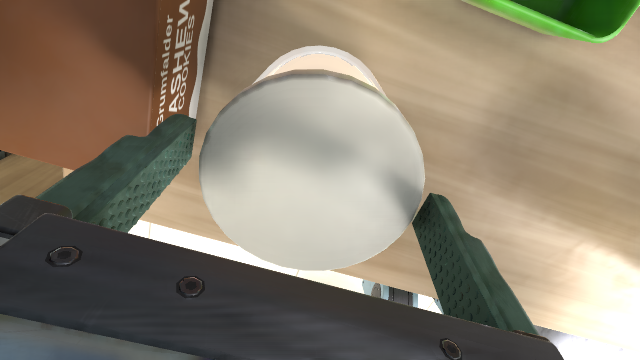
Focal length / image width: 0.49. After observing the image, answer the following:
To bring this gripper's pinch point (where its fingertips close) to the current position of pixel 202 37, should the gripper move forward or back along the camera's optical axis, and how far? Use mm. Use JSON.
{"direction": "forward", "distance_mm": 49}

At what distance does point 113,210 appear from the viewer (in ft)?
0.28

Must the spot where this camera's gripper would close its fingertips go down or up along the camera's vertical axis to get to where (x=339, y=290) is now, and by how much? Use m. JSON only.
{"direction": "down", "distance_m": 0.025}

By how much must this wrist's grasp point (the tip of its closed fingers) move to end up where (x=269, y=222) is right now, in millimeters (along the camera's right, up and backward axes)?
(-20, -22, 0)

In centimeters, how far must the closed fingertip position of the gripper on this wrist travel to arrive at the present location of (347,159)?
2.3

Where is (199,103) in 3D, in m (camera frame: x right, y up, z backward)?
(-0.087, 0.056, -0.235)

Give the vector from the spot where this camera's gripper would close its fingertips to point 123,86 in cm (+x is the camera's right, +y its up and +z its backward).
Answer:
(-9.1, 4.2, -0.3)

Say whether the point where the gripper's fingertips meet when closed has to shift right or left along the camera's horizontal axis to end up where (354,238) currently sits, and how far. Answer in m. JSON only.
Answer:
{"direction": "right", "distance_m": 0.020}

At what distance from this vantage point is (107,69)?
0.498 ft

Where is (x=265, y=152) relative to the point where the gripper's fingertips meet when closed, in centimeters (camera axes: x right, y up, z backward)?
(-1.9, 0.9, 1.8)

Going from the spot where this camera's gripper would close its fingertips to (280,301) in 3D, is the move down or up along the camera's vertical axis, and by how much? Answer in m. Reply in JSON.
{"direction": "down", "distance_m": 0.025}

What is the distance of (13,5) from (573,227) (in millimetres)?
396

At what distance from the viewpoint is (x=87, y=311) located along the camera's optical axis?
4.7 cm

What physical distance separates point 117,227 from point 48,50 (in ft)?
0.37

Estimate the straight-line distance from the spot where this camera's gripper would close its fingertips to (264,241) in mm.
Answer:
41

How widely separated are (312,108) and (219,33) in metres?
0.13

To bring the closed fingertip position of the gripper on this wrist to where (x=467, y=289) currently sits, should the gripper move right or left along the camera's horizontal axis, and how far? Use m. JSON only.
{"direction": "right", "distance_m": 0.053}

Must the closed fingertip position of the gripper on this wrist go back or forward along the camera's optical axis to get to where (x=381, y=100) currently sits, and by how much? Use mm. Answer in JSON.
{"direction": "back", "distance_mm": 30}

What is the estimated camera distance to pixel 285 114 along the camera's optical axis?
12.7 centimetres

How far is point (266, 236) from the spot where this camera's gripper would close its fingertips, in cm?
3.8
